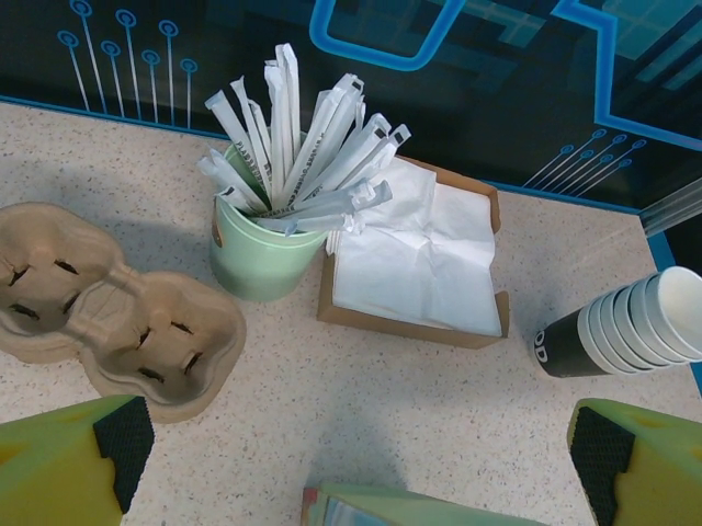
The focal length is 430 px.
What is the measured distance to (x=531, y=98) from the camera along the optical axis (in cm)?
50.9

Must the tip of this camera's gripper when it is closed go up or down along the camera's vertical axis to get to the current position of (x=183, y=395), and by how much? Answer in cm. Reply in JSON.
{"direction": "down", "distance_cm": 6.9}

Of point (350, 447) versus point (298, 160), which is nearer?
point (298, 160)

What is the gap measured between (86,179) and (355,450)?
0.400 m

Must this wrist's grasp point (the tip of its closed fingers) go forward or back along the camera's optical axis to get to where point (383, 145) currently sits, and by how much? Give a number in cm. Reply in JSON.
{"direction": "forward", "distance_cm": 22.7}

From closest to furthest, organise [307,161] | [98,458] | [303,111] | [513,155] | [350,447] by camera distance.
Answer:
[98,458] < [307,161] < [350,447] < [303,111] < [513,155]

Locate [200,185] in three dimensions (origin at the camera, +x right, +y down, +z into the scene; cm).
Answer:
(-17.3, -8.8, 48.8)

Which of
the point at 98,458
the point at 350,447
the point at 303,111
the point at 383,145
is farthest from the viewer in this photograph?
the point at 303,111

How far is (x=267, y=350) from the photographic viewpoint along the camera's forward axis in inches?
17.33

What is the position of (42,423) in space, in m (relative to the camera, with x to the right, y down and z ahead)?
(-0.056, 0.029, 0.076)

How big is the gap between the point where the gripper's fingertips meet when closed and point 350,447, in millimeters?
369

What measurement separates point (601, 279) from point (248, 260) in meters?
0.541

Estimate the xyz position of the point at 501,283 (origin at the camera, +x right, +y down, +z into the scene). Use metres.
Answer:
(0.204, 0.028, 0.576)

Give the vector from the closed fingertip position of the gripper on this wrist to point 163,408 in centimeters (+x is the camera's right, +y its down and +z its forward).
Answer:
(-13.6, 7.1, 21.3)

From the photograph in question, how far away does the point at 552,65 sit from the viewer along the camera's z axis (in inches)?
18.29

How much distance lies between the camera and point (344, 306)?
1.419 ft

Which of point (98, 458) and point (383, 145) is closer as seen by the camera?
point (98, 458)

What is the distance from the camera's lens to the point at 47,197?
1.406 feet

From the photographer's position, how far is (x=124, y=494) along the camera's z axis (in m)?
0.086

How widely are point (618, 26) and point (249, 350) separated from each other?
1.623 ft

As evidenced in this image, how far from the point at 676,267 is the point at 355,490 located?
36.1 cm

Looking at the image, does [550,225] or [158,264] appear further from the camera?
[550,225]

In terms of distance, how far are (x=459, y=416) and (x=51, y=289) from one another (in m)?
0.419

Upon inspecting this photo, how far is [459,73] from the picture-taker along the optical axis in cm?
47.2

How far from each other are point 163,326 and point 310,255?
5.56 inches

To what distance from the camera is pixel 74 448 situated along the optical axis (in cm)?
7.1

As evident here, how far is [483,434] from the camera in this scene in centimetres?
48.1
